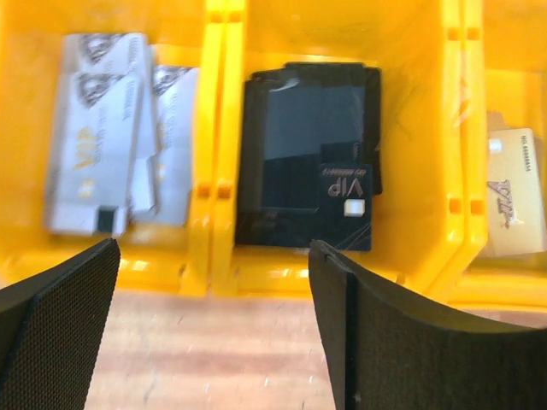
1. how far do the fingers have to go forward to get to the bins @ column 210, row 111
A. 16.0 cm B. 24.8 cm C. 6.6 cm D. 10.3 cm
C. 6.6 cm
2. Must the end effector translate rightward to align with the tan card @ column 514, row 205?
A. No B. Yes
B. Yes
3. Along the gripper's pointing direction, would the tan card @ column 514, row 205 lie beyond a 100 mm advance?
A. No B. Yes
A. No
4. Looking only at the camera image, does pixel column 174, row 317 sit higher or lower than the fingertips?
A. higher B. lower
B. lower
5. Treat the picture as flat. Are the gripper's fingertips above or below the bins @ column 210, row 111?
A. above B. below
B. below
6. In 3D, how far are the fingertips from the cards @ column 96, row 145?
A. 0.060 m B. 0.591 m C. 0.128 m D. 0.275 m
C. 0.128 m
